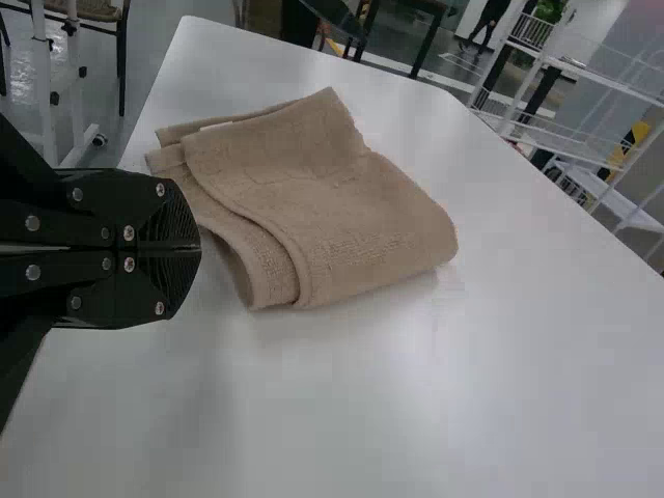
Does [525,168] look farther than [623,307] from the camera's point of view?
Yes

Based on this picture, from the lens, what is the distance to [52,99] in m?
1.20

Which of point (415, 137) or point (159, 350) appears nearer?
point (159, 350)

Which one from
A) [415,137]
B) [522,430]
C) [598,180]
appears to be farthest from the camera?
[598,180]

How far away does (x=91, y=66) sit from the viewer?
2.27 metres

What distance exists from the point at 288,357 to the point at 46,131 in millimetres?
1395

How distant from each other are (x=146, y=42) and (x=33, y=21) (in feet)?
6.71

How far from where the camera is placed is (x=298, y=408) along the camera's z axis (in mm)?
211

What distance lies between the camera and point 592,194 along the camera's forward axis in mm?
1884

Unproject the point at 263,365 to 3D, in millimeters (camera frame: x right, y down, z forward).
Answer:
(-40, 66, 224)

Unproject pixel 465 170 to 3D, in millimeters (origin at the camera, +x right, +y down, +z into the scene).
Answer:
(180, -107, 573)

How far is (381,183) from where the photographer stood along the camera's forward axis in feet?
1.17

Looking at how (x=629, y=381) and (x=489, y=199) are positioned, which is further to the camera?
(x=489, y=199)

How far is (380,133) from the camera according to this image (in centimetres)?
58.7

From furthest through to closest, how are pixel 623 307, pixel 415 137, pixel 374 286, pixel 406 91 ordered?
pixel 406 91 > pixel 415 137 > pixel 623 307 > pixel 374 286

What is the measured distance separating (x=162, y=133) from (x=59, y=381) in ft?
0.71

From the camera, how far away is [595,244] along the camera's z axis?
0.50 meters

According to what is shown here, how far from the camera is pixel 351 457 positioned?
7.83 inches

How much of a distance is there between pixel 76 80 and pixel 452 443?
1649mm

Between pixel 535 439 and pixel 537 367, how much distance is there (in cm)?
6.4

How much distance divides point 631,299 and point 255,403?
16.07 inches

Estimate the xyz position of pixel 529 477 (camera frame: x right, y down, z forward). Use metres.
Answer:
(0.104, 0.126, 0.219)

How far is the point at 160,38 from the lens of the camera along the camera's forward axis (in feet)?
9.77
